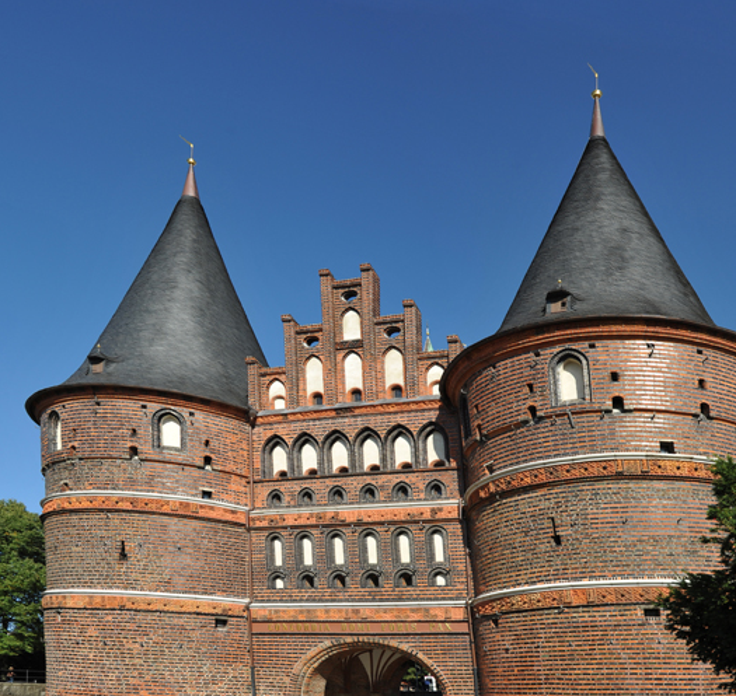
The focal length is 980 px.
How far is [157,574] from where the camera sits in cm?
2441

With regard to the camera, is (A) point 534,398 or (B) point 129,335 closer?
(A) point 534,398

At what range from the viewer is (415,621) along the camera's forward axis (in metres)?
24.6

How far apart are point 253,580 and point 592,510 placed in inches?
414

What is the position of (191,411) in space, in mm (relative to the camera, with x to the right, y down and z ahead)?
(-4693, 1678, 26100)

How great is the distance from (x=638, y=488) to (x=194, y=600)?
37.9 feet

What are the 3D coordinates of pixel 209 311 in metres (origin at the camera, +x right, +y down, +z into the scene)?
(-4.72, -1.08, 29.29)

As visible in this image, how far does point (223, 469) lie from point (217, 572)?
8.93ft

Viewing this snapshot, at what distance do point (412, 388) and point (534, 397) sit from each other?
18.4 feet

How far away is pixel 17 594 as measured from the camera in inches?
1472

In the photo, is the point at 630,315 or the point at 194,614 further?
the point at 194,614

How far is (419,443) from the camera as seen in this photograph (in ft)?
85.3

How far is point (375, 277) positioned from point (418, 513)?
6978 mm

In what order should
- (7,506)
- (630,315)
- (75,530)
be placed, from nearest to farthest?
1. (630,315)
2. (75,530)
3. (7,506)

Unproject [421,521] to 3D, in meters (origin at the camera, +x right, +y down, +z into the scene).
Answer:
(1.38, 4.51, 25.38)

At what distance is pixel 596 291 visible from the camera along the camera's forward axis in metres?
22.1

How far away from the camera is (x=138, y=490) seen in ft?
81.2

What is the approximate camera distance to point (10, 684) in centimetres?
2772

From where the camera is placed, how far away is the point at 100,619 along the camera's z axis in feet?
78.0

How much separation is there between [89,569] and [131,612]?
1532 mm

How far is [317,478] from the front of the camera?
87.5 ft

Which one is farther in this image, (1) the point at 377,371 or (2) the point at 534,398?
(1) the point at 377,371

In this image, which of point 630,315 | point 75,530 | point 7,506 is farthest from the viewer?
point 7,506
